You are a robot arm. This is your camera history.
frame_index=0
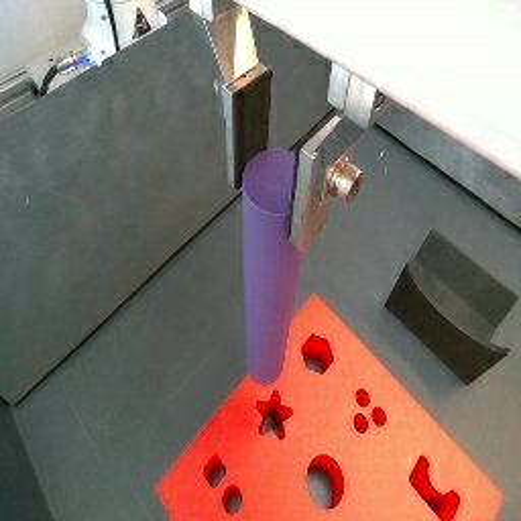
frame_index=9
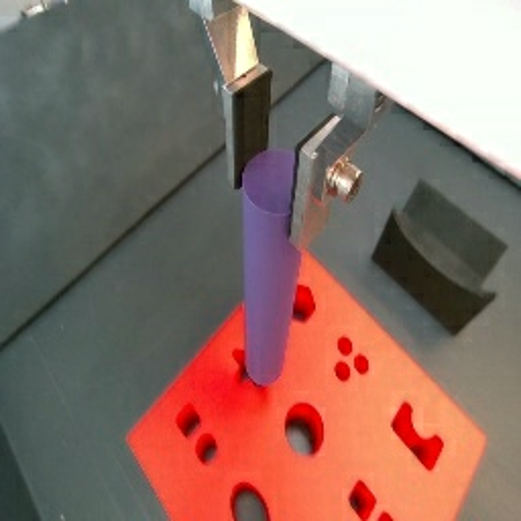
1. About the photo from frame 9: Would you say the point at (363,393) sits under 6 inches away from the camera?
no
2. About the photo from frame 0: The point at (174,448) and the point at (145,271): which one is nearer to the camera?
the point at (174,448)
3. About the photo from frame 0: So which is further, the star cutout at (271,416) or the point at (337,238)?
the point at (337,238)
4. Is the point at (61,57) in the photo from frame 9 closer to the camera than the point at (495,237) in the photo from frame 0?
yes
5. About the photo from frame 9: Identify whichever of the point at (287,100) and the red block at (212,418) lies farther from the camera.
the point at (287,100)
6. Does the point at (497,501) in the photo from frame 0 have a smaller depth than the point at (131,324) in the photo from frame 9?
yes
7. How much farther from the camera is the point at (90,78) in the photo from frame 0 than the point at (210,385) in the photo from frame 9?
3.5 inches
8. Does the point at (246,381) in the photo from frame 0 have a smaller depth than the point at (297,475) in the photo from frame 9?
no
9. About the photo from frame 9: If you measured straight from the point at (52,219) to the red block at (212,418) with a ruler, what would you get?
about 10.4 inches
